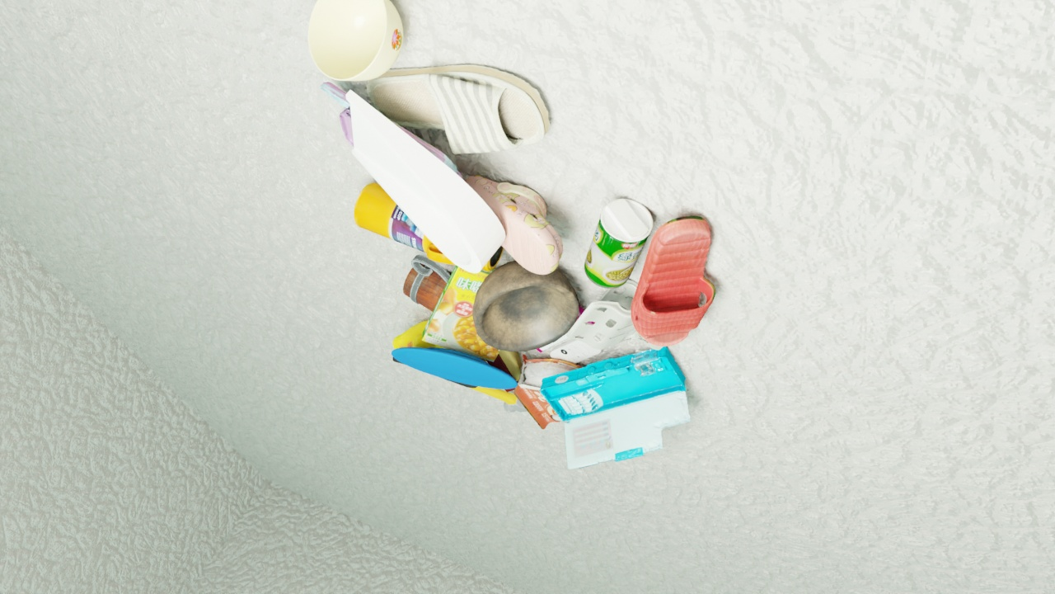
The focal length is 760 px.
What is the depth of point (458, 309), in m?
1.228
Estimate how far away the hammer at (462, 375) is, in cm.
147.8
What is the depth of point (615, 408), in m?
1.203
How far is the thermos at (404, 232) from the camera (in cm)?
116.5
